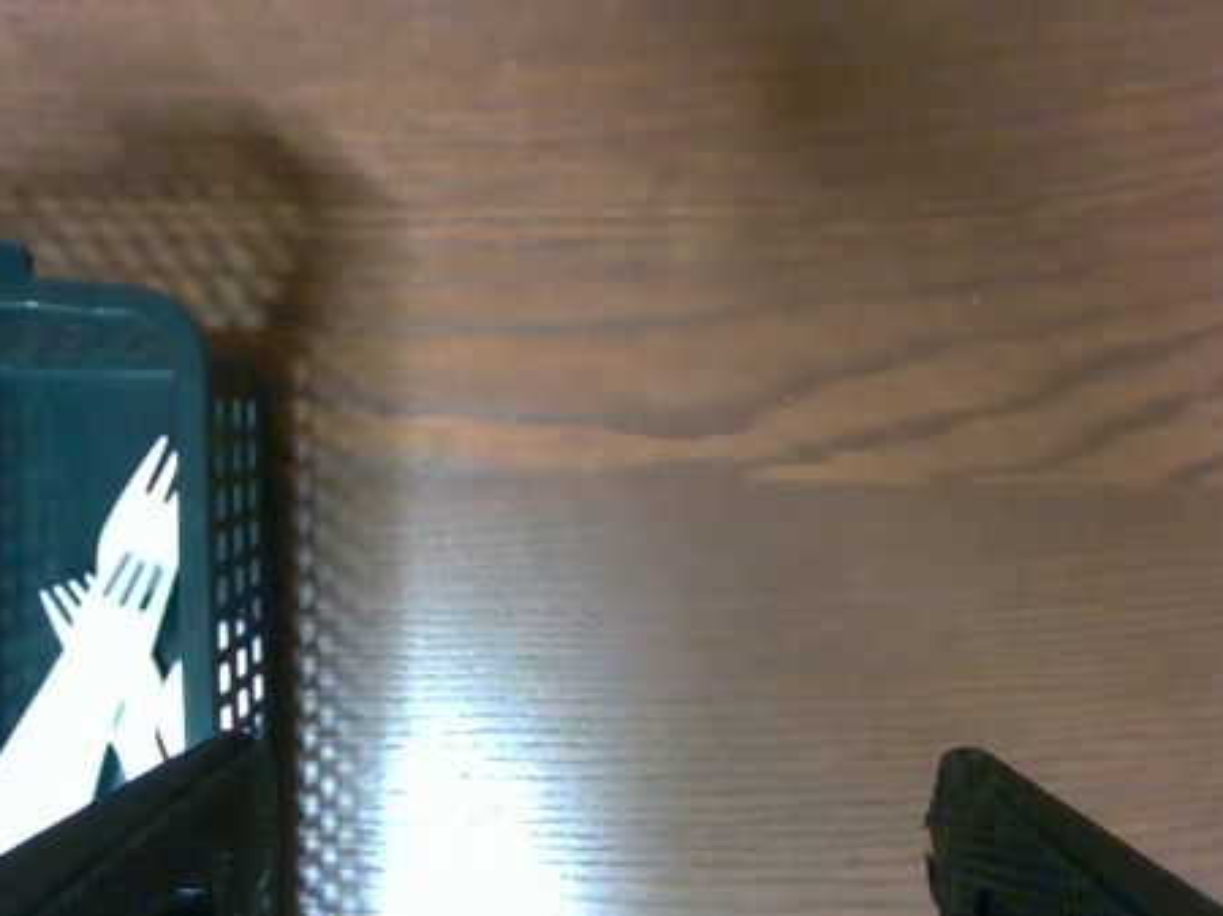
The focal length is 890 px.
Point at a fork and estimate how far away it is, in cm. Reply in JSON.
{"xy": [39, 786], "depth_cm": 28.8}
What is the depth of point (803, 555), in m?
0.297
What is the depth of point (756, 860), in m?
0.305
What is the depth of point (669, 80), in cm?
28.7
